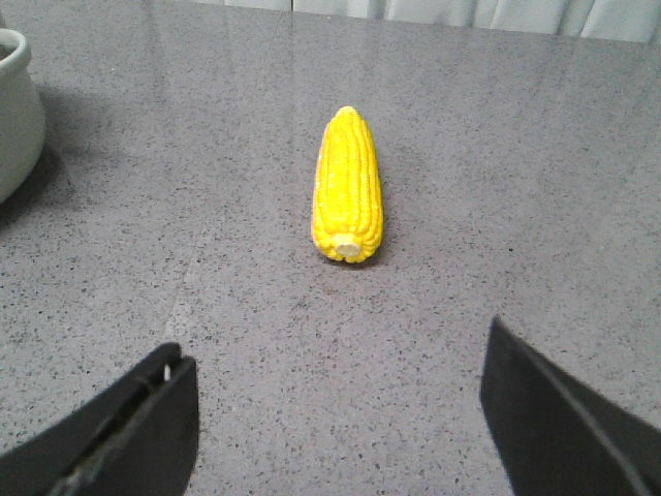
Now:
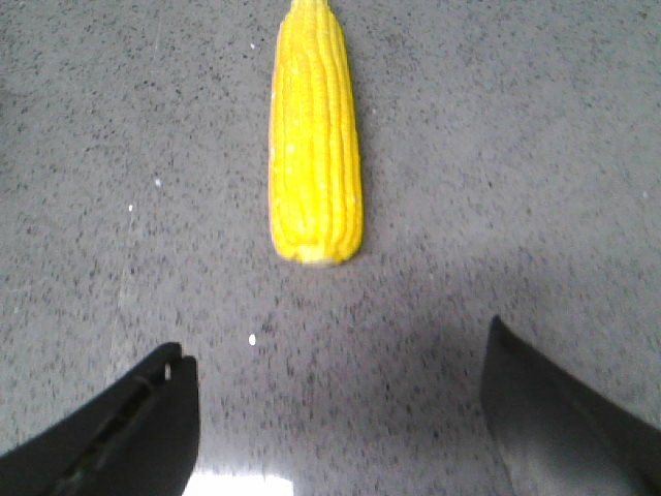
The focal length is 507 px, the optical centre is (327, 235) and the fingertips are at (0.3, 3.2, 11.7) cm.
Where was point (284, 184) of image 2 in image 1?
[326, 194]
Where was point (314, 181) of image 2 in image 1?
[349, 191]
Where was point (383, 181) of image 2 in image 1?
[397, 223]
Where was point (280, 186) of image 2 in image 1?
[323, 196]
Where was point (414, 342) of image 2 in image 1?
[422, 323]
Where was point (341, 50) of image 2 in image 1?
[369, 135]
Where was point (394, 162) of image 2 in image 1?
[405, 213]
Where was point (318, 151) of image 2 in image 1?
[352, 177]
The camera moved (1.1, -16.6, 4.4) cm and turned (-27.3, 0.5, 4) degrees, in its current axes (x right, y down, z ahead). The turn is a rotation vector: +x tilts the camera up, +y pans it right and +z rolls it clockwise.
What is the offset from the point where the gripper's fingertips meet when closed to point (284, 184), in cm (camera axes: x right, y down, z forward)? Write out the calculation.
Match in image 1: (326, 194)
Lens distortion: small
Corrected for the turn = (326, 194) rotated by (27.3, -0.5, -4) degrees = (308, -80)
Disparity in y = -80 - 184 = -264 px
Pixels from centre = -80 - 235 = -315 px
Depth = (focal length * move down - pixels from centre * move ahead) / disparity = (507 * (-16.6) - (-315) * 4.4) / (-264) = (-8416.2 - (-1386)) / (-264) = -7030.2 / (-264) = 26.6 cm
Right of the camera = (x - centre x) * depth / focal length = (284 - 327) * 26.6 / 507 = -2.3 cm
Down from the camera = (y - centre y) * depth / focal length = (184 - 235) * 26.6 / 507 = -2.7 cm
Offset = (right, down, depth) - fingertips = (-2.3, -2.7, 26.6) - (0.3, 3.2, 11.7) = (-2.6, -5.9, 14.9) cm
If I closed now, would that point be between the fingertips? no
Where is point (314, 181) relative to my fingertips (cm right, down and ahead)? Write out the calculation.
Match in image 1: (349, 191)
Lens distortion: small
Corrected for the turn = (349, 191) rotated by (27.3, -0.5, -4) degrees = (335, -86)
Disparity in y = -86 - 181 = -267 px
Pixels from centre = -86 - 235 = -321 px
Depth = (focal length * move down - pixels from centre * move ahead) / disparity = (507 * (-16.6) - (-321) * 4.4) / (-267) = (-8416.2 - (-1412.4)) / (-267) = -7003.8 / (-267) = 26.2 cm
Right of the camera = (x - centre x) * depth / focal length = (314 - 327) * 26.2 / 507 = -0.7 cm
Down from the camera = (y - centre y) * depth / focal length = (181 - 235) * 26.2 / 507 = -2.8 cm
Offset = (right, down, depth) - fingertips = (-0.7, -2.8, 26.2) - (0.3, 3.2, 11.7) = (-1.0, -6.0, 14.5) cm
If I closed now, would that point be between the fingertips? no
